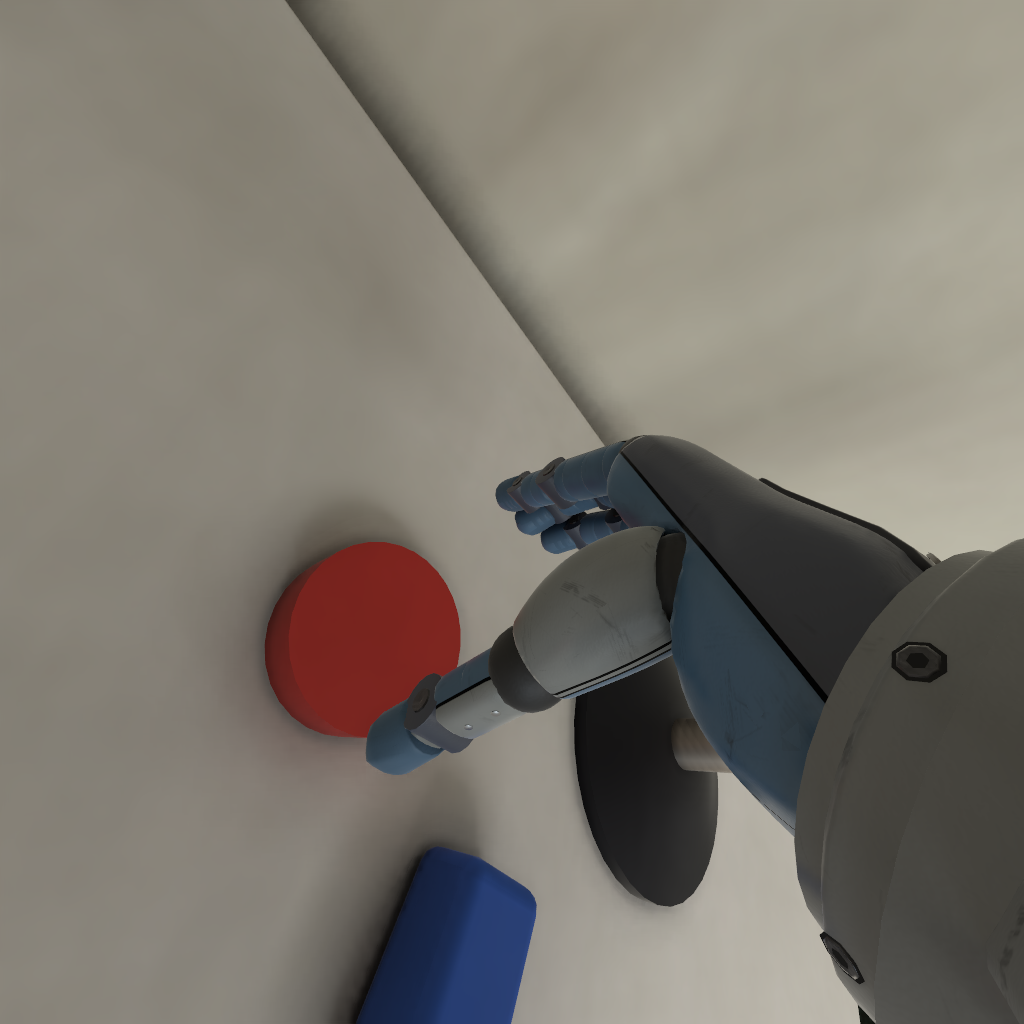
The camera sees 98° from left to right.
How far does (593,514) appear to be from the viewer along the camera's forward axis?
0.178 m

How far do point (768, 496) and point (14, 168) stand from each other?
291 mm

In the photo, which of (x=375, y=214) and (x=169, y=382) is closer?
(x=169, y=382)

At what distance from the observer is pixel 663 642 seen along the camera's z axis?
78mm

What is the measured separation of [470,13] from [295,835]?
0.509 m

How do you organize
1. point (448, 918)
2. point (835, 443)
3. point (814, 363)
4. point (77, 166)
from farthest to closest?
point (835, 443) > point (814, 363) > point (77, 166) > point (448, 918)

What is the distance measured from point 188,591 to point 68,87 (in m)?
0.233

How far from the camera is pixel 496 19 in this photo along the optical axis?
1.038 feet

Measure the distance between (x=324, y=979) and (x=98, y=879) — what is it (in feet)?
0.293

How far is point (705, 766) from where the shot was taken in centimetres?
31.8

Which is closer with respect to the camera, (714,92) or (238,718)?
(238,718)

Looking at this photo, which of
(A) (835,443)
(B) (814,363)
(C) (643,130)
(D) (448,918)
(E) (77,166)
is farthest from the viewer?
(A) (835,443)

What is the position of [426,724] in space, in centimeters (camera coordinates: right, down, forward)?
(-2.0, 4.9, 10.2)

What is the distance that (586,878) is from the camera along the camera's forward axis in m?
0.270

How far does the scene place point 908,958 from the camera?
0.111 feet

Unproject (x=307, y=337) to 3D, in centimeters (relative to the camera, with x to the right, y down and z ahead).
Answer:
(-11.4, -9.7, 24.7)

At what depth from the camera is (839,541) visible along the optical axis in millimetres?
61

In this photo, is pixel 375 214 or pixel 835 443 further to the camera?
pixel 835 443

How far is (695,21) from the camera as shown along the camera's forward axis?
285 mm

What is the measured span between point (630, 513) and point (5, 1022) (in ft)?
0.682

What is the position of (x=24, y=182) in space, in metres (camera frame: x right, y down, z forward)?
(-0.193, -0.130, 0.175)

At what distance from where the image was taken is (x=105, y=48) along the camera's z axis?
0.707 feet

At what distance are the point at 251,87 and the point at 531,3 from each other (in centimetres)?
19.8
